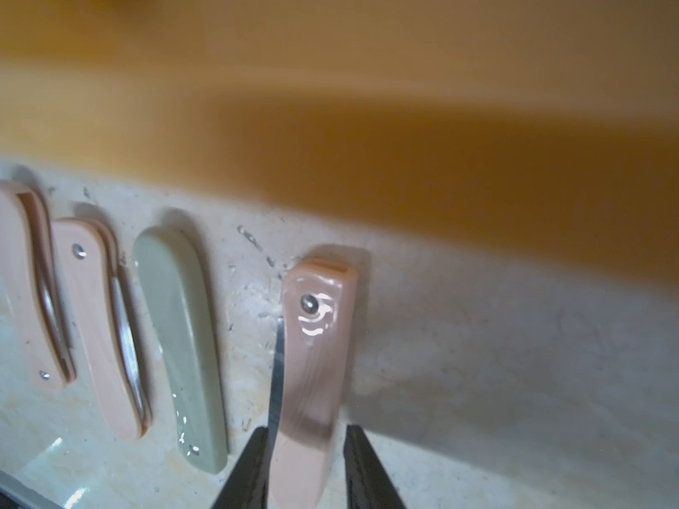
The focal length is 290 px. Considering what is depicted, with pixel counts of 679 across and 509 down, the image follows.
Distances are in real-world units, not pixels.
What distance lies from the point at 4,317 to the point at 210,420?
13.6cm

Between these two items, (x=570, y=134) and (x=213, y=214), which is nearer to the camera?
(x=570, y=134)

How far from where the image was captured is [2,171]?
0.343 ft

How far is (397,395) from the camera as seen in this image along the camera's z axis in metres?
0.089

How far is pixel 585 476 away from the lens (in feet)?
0.273

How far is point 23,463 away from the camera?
18.0 cm

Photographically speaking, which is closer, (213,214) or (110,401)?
(213,214)

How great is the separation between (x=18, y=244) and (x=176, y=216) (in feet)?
0.247

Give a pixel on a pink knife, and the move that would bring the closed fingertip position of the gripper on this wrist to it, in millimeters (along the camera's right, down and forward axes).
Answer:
[312, 362], offset (1, -24, -11)

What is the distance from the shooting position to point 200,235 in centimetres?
9.1

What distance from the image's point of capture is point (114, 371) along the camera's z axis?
4.30 inches

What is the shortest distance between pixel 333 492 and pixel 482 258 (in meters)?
0.097

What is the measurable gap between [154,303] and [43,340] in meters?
0.079

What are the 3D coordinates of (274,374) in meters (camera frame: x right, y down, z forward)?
(-0.022, 0.037, 0.091)

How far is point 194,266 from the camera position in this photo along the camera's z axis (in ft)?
0.293

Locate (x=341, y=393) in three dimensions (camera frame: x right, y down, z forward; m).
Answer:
(0.000, 0.043, 0.094)

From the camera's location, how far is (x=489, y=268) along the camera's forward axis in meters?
0.074
